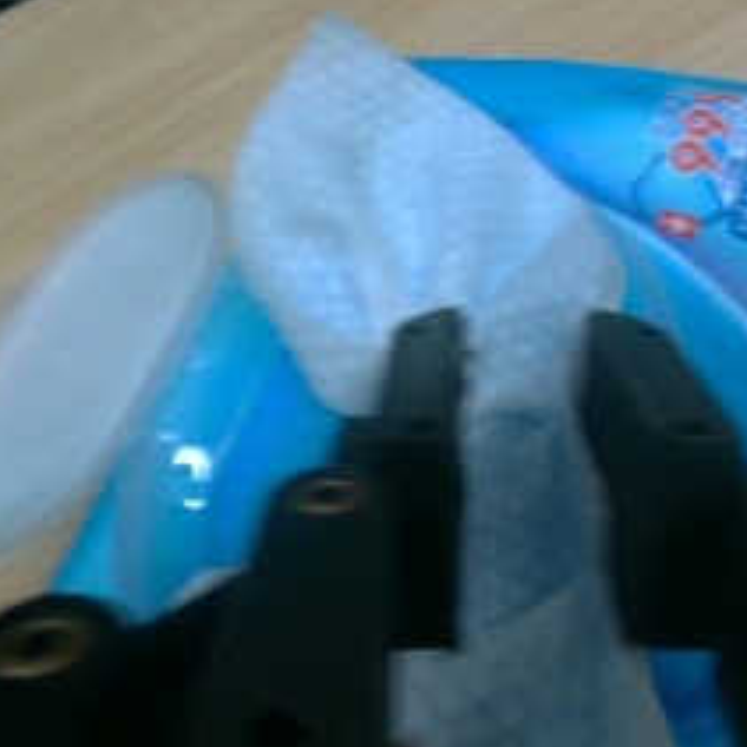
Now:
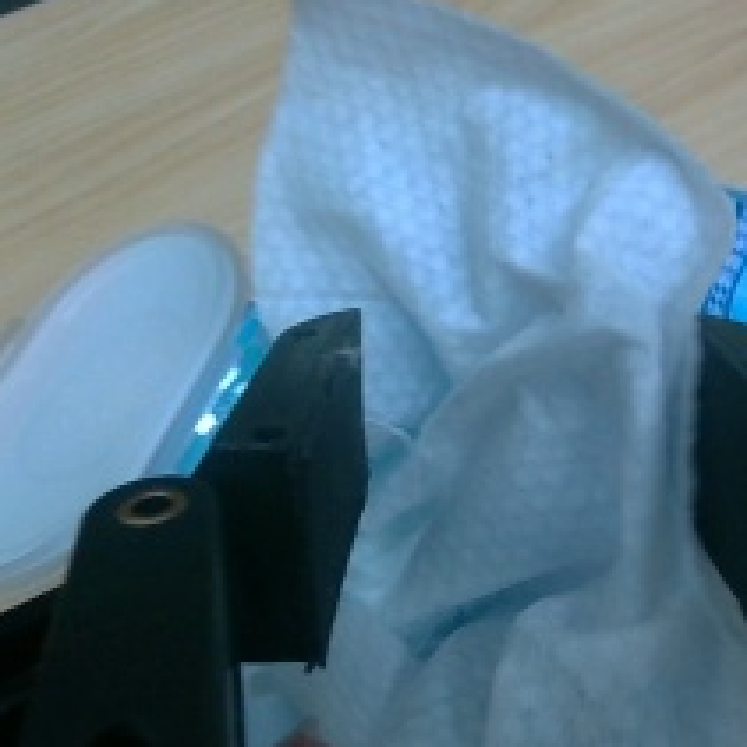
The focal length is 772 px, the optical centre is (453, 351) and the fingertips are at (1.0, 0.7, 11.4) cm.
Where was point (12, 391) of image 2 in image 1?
[5, 360]
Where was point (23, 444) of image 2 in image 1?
[4, 409]
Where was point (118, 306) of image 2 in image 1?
[101, 259]
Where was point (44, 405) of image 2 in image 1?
[26, 368]
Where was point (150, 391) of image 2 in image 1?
[127, 343]
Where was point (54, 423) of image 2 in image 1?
[35, 385]
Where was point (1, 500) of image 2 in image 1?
out of view
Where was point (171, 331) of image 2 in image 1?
[154, 279]
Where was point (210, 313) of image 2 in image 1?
[190, 255]
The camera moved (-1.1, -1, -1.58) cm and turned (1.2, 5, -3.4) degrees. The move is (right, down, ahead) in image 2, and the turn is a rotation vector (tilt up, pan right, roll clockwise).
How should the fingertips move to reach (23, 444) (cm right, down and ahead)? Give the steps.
Same point in image 1: (4, 409)
Lens distortion: small
Corrected for the turn = (4, 409) rotated by (-1.2, -5, 3.4) degrees = (-95, 399)
Shift in x = -95 − 23 = -118 px
Pixels from centre = -95 − 453 = -548 px
Depth = (focal length × move right − pixels from centre × move ahead) ÷ shift = (772 × (-1.1) − (-548) × (-1.58)) ÷ (-118) = (-849.2 − 865.84) ÷ (-118) = -1715.04 ÷ (-118) = 14.5 cm
Right of the camera = (x − centre x) × depth ÷ focal length = (23 − 453) × 14.5 ÷ 772 = -8.1 cm
Down from the camera = (y − centre y) × depth ÷ focal length = (444 − 351) × 14.5 ÷ 772 = 1.7 cm
Offset = (right, down, depth) − fingertips = (-8.1, 1.7, 14.5) − (1.0, 0.7, 11.4) = (-9.1, 1.0, 3.1) cm
Between the fingers? no
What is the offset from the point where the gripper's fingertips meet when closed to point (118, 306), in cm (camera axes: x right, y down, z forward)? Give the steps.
Same point in image 1: (101, 259)
Lens distortion: small
Corrected for the turn = (101, 259) rotated by (-1.2, -5, 3.4) degrees = (23, 248)
Shift in x = 23 − 118 = -95 px
Pixels from centre = 23 − 453 = -430 px
Depth = (focal length × move right − pixels from centre × move ahead) ÷ shift = (772 × (-1.1) − (-430) × (-1.58)) ÷ (-95) = (-849.2 − 679.4) ÷ (-95) = -1528.6 ÷ (-95) = 16.1 cm
Right of the camera = (x − centre x) × depth ÷ focal length = (118 − 453) × 16.1 ÷ 772 = -7.0 cm
Down from the camera = (y − centre y) × depth ÷ focal length = (306 − 351) × 16.1 ÷ 772 = -0.9 cm
Offset = (right, down, depth) − fingertips = (-7.0, -0.9, 16.1) − (1.0, 0.7, 11.4) = (-8.0, -1.6, 4.7) cm
Between the fingers? no
